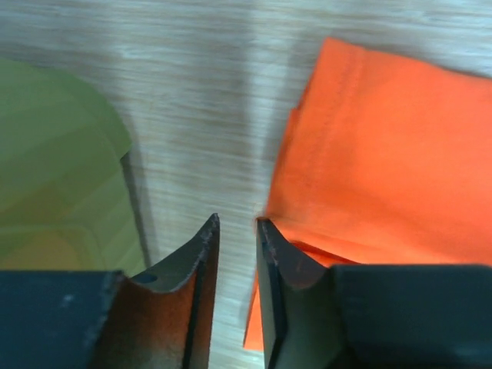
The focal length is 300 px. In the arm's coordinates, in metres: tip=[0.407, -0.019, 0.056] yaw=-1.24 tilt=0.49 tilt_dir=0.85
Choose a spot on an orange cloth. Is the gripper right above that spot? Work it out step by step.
Orange cloth: pixel (381, 180)
Where the gripper would land: (258, 186)
Offset right in the image ≈ 0.068 m
Offset up in the image ≈ 0.016 m
Image right, in the arm's axes = (cos(yaw), sin(yaw)) = (cos(-1.24), sin(-1.24)) = (0.325, -0.946)
Image up, in the arm's axes = (-sin(yaw), cos(yaw)) = (0.946, 0.325)
Move = offset right × image right + offset up × image up = 0.068 × (0.325, -0.946) + 0.016 × (0.946, 0.325) = (0.037, -0.059) m
New position = tip + move = (0.407, -0.019) + (0.037, -0.059) = (0.444, -0.078) m
Length of the move = √(0.037² + (-0.059)²) = 0.070 m
Lined up (within 0.02 m)? 0.070 ≥ 0.02, so no
